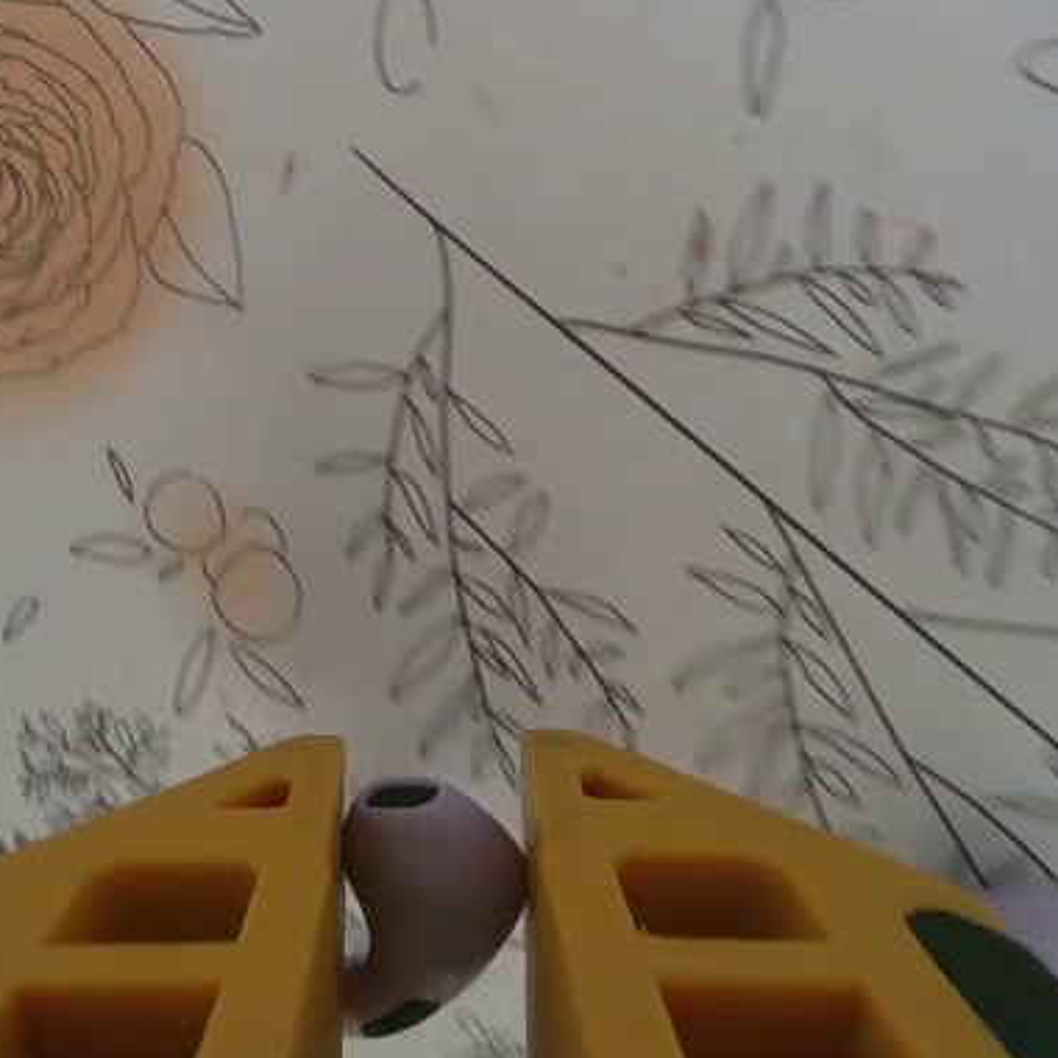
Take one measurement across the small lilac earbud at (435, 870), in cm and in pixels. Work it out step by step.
Physical size ~ 1.8 cm
Opposite edges: (435, 783), (435, 1009)
Size in the image = 1009 - 783 = 226 px
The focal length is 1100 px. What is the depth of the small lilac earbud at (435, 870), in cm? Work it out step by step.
Depth = focal length * physical size / size in the image = 1100 * 1.8 / 226 = 8.8 cm
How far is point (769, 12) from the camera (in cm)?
9.1
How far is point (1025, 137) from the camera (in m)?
0.090
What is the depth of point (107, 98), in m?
0.102
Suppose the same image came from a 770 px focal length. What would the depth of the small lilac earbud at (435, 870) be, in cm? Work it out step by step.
Depth = focal length * physical size / size in the image = 770 * 1.8 / 226 = 6.1 cm
